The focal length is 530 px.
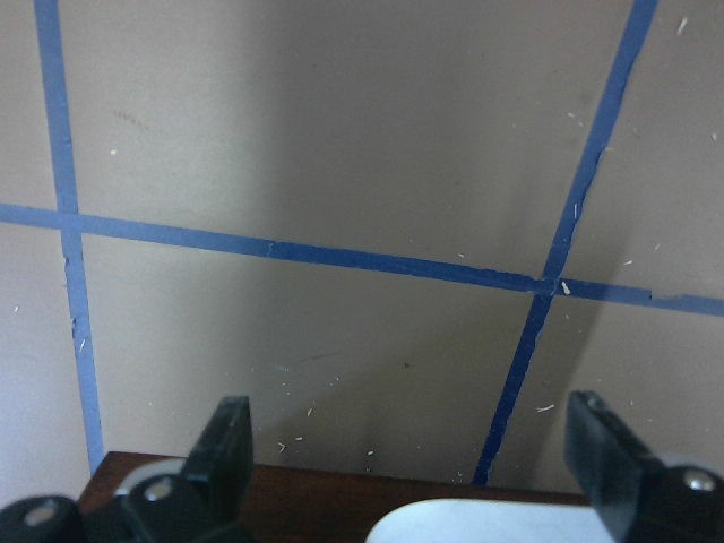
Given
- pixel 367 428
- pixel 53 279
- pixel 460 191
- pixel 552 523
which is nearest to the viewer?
pixel 552 523

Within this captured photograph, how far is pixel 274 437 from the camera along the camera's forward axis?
317 millimetres

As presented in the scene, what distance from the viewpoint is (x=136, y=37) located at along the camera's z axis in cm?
22.0

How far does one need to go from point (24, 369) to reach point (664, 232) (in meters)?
0.348

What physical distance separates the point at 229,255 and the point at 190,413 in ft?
0.354

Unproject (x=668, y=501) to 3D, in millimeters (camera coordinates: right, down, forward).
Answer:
(50, 39, 88)

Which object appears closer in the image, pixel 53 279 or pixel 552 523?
pixel 552 523

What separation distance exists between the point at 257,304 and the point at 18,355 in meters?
0.141

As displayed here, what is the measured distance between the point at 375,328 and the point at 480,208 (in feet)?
0.276

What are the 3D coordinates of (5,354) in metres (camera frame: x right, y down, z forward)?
(-0.204, 0.047, 0.293)

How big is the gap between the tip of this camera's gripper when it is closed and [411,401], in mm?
149

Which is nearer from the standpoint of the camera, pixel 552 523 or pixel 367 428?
pixel 552 523

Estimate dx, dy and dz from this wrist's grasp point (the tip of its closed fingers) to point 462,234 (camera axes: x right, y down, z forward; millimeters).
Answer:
(33, -56, 99)

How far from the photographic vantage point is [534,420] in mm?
308

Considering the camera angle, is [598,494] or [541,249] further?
[541,249]

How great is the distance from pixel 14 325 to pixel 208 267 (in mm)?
116

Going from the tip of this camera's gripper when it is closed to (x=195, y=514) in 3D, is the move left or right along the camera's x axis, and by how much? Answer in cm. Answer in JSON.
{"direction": "left", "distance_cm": 4.0}

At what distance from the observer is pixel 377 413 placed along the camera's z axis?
30.8 centimetres

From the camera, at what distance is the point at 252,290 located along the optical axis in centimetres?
27.3

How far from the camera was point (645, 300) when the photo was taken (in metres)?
0.272

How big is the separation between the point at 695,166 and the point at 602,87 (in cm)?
6.0

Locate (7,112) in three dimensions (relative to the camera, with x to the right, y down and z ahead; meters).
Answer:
(-0.162, -0.070, 0.234)

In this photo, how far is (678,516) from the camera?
8.1 centimetres

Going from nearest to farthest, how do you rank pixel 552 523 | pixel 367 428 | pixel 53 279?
1. pixel 552 523
2. pixel 53 279
3. pixel 367 428

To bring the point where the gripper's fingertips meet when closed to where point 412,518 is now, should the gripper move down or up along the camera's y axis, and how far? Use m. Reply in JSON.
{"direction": "down", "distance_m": 0.048}

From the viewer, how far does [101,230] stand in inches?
10.20

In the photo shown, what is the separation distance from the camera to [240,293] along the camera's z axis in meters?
0.274
